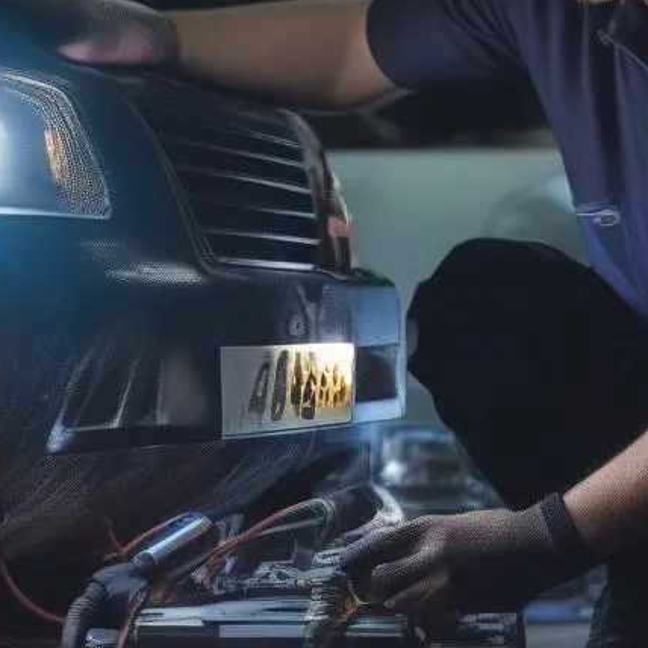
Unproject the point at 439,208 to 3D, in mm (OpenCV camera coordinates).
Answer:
(216, -217, 3358)

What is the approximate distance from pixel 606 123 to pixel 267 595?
0.74 metres

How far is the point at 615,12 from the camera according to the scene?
215 cm

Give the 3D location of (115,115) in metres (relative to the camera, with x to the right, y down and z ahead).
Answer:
(-0.23, -0.23, 1.98)

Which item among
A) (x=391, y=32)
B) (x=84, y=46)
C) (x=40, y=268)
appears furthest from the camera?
(x=391, y=32)

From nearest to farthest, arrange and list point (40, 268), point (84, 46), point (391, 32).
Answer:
1. point (40, 268)
2. point (84, 46)
3. point (391, 32)

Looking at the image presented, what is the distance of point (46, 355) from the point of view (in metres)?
1.74

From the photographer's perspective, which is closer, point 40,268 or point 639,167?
point 40,268

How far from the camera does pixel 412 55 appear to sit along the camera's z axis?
2.44 meters

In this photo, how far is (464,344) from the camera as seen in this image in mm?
2458

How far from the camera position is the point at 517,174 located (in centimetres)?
337

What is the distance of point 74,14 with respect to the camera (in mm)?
2064

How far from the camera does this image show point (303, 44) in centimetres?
243

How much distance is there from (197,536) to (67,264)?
0.49 m

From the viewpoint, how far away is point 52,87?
1.90 m

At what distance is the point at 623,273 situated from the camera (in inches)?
93.0

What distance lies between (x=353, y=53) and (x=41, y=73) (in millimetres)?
673

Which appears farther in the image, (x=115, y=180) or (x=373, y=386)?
(x=373, y=386)

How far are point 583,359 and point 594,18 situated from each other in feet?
1.51

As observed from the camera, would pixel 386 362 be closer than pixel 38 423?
No

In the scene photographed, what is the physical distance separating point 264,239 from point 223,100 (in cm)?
20

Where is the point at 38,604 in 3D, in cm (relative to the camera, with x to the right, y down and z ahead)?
(-39, 38, 244)

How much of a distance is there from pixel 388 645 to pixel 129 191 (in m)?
0.55
